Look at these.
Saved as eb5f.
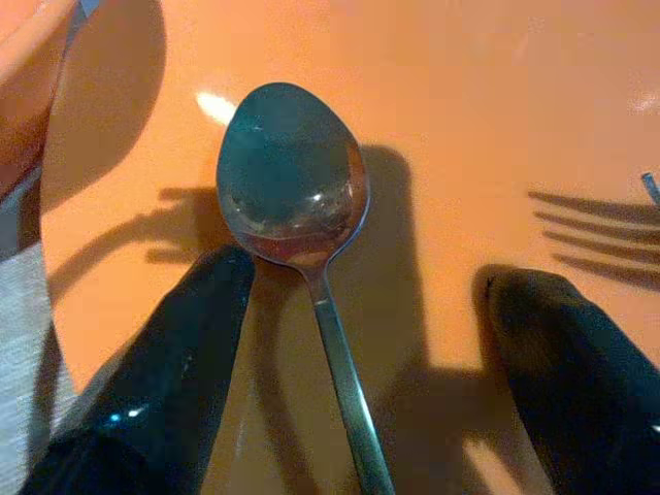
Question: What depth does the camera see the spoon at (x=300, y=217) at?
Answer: 11 centimeters

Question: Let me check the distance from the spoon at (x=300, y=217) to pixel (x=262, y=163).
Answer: 2 centimeters

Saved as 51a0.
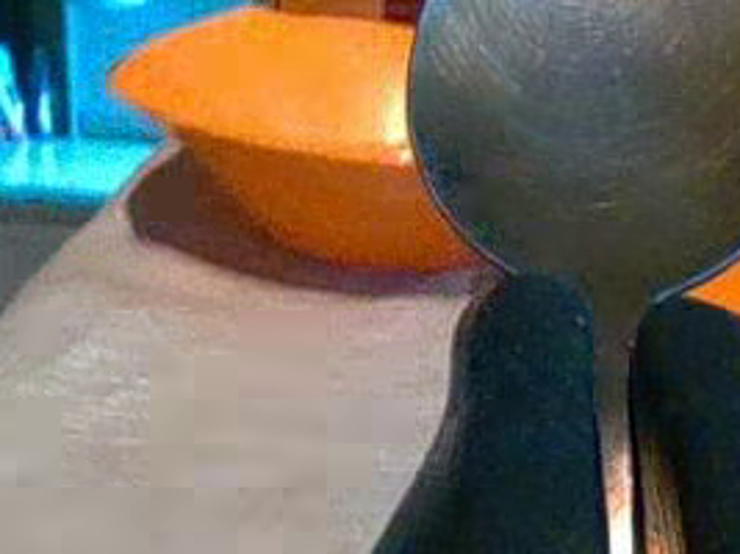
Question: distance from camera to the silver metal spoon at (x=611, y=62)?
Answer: 12 centimeters

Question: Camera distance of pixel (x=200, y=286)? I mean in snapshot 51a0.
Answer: 35 centimeters

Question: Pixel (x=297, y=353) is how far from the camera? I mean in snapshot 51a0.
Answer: 31 centimeters

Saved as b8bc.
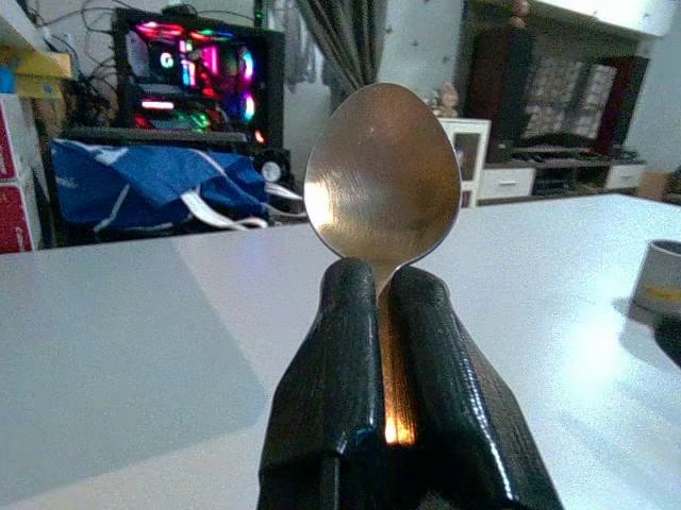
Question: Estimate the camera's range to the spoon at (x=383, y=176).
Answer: 13 centimeters

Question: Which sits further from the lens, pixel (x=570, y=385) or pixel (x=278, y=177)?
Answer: pixel (x=278, y=177)

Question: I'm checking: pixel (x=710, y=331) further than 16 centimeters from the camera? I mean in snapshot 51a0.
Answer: no

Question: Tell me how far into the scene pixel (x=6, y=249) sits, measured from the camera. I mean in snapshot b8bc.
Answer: 59 centimeters

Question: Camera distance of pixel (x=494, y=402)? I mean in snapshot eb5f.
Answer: 9 centimeters

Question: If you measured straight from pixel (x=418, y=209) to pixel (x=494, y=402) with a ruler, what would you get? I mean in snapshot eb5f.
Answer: 5 centimeters

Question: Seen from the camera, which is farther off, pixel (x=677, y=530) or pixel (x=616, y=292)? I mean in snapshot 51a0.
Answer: pixel (x=616, y=292)

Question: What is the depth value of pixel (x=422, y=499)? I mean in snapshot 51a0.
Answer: 7 centimeters

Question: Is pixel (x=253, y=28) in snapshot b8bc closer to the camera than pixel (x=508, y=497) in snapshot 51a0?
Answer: no

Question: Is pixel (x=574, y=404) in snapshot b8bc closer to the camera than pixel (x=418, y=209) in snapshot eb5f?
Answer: no

